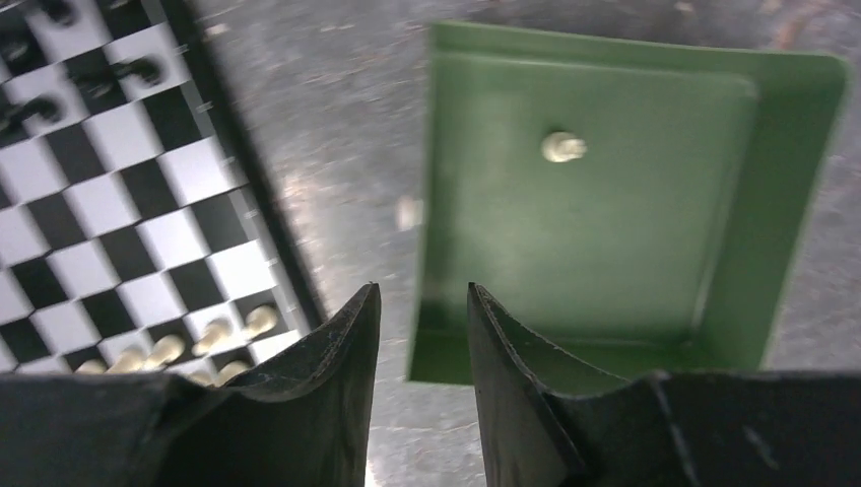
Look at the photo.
Q: Would a small rightward shift of the gripper, as seen by the wrist camera, take it toward or away from the cream-white pawn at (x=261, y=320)?
A: away from
Q: Which way should the cream-white pawn be pushed to move it toward the nearest side edge of the photo, left or right?
A: left
